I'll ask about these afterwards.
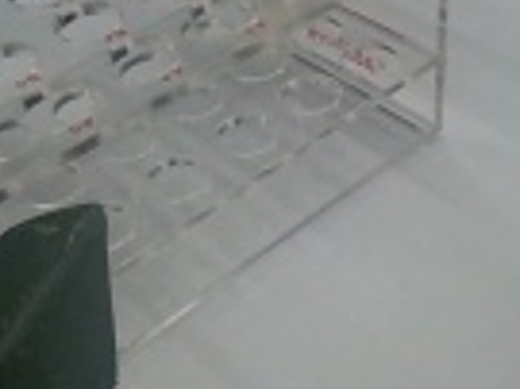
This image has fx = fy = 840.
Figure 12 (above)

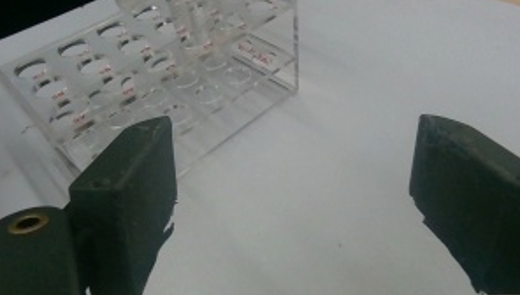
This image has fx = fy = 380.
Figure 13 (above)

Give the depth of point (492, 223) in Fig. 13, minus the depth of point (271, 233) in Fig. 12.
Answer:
-17.2 centimeters.
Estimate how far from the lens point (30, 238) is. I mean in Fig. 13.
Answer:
6.4 centimeters.
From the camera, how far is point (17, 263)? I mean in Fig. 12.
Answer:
8.8 centimeters.
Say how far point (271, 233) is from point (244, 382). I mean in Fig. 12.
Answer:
5.1 centimeters.
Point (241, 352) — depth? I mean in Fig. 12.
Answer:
21.8 centimeters.
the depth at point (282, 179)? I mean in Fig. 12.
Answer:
26.1 centimeters.
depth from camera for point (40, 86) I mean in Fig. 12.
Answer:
19.9 centimeters.
